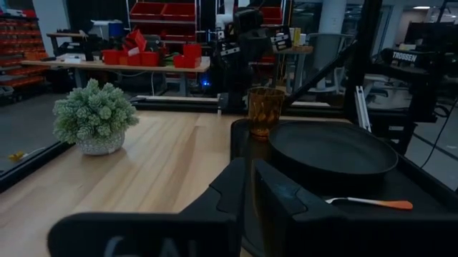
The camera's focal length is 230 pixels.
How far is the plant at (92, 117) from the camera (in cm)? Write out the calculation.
Real size ≈ 11.2 cm
Endpoints: (74, 89), (107, 141)
Size in the image = √((107 - 74)² + (141 - 89)²) = 62 px
Distance = focal length × real size / size in the image = 230 × 11.2 / 62 = 41.5 cm
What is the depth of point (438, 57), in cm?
67.3
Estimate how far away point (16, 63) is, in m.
3.454
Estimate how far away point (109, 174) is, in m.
0.401
